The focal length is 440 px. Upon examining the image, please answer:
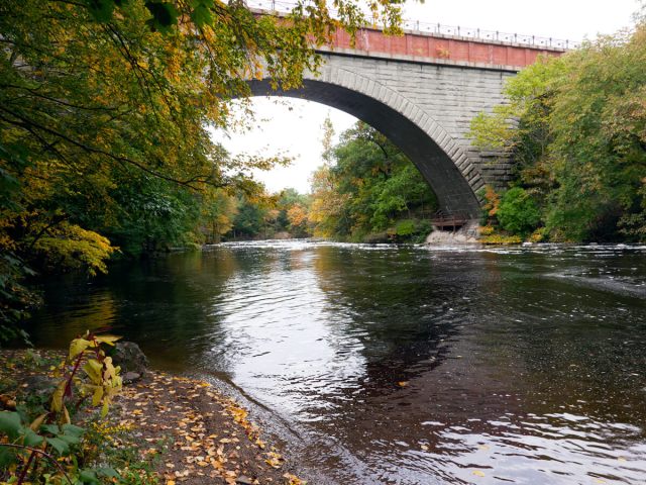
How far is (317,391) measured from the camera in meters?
4.51

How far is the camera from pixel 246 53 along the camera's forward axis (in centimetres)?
430

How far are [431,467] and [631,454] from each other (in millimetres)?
1390

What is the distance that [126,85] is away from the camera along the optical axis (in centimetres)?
412

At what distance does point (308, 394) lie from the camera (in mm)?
4434

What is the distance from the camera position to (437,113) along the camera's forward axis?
25.6 meters

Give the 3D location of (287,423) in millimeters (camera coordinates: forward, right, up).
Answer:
(3820, -309, -1562)

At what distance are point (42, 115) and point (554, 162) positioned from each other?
2289 centimetres

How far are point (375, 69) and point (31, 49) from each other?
871 inches

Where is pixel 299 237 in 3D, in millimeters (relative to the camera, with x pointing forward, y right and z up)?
(77250, -4136, 792)

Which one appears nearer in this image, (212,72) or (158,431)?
(158,431)

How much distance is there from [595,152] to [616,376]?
1644 cm

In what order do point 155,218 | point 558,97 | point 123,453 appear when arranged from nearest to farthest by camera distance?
1. point 123,453
2. point 155,218
3. point 558,97

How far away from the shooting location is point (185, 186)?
4445 millimetres

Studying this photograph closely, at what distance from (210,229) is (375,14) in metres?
48.1

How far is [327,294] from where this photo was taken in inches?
424

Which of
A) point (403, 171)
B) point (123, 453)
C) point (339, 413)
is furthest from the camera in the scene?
point (403, 171)

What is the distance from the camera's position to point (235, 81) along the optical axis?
4.37 metres

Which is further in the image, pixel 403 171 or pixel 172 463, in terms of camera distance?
pixel 403 171

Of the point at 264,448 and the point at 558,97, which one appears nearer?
the point at 264,448

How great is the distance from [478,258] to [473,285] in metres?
7.38

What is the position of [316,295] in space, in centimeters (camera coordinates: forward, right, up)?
(1068, -16, -128)

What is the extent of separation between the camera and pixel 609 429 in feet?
11.2
